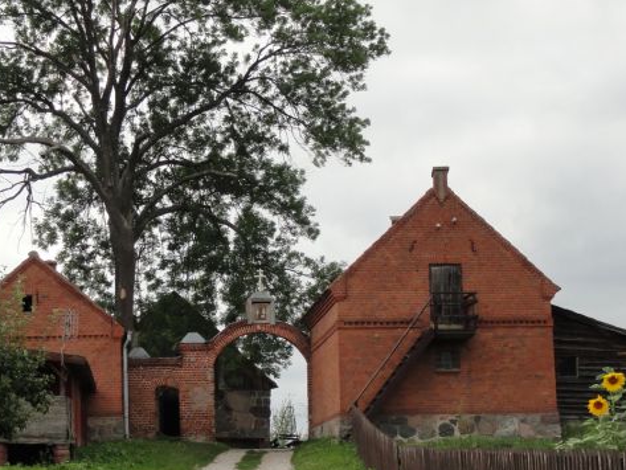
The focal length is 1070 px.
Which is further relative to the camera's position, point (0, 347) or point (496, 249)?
point (496, 249)

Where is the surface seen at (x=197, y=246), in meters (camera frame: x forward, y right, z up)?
(41.84, -4.52, -0.46)

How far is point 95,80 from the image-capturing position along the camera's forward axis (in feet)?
119

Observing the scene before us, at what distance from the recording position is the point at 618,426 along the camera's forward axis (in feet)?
36.3

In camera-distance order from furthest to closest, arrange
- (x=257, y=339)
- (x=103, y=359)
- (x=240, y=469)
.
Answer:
(x=257, y=339) → (x=103, y=359) → (x=240, y=469)

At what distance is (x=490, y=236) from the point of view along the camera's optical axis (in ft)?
113

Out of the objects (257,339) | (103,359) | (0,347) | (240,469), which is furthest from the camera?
(257,339)

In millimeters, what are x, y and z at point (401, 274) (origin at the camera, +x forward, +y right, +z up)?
(33929, 2772, -1258)

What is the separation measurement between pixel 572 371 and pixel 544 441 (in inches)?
174

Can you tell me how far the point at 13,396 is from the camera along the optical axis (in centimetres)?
2024

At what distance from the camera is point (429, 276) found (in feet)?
112

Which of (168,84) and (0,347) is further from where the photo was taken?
(168,84)

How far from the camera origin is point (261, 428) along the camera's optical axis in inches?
1913

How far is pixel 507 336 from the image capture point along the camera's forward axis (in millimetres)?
33958

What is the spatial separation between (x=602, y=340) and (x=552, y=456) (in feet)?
86.1

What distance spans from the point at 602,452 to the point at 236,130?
98.2 ft

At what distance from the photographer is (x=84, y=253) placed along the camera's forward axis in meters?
41.6

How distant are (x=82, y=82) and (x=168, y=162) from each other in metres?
4.15

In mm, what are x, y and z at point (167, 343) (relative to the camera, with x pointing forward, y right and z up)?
(46979, -6453, -4809)

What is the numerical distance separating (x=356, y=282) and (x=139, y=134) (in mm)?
10166

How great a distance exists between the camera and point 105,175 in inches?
1455

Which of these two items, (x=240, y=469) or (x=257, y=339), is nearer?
(x=240, y=469)

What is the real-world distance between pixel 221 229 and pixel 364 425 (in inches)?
614
